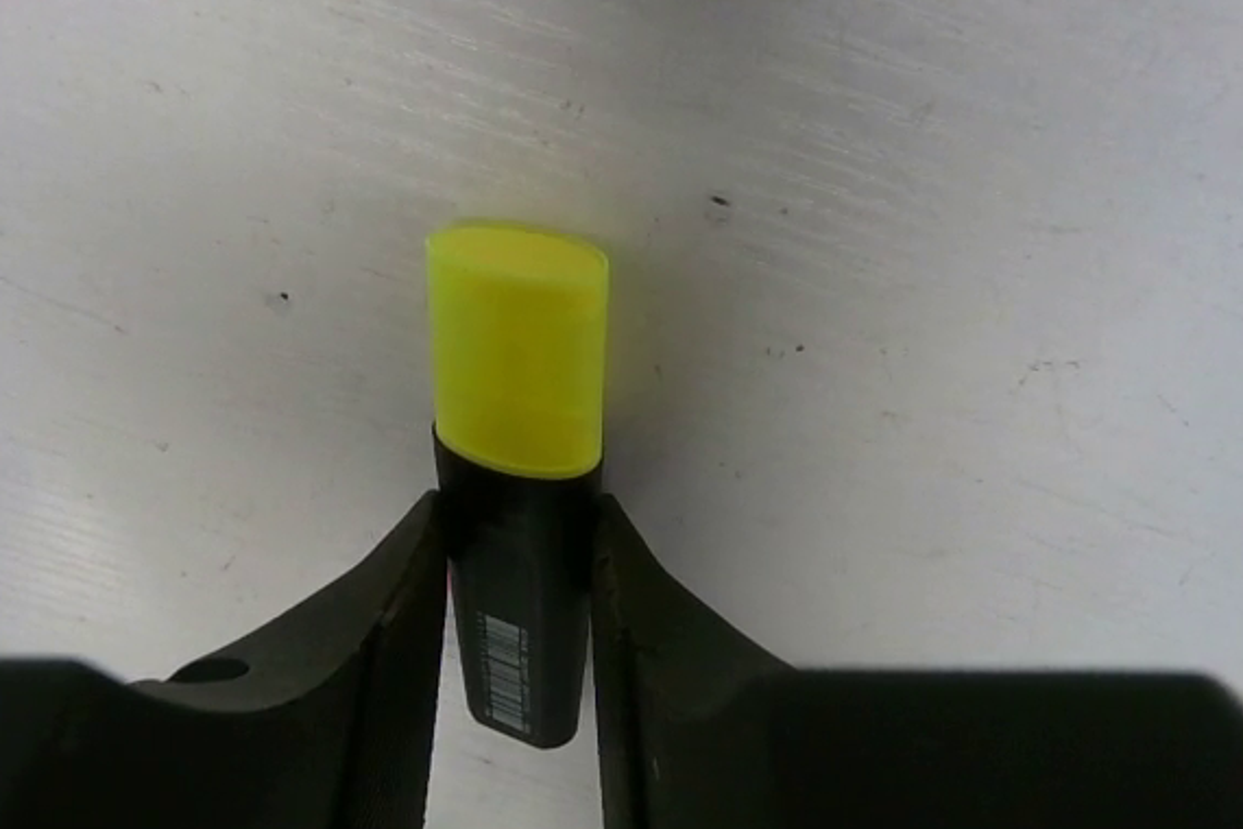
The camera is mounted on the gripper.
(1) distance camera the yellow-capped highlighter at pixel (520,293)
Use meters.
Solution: 0.111 m
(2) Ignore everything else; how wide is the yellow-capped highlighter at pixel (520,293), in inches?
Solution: 1.0 in
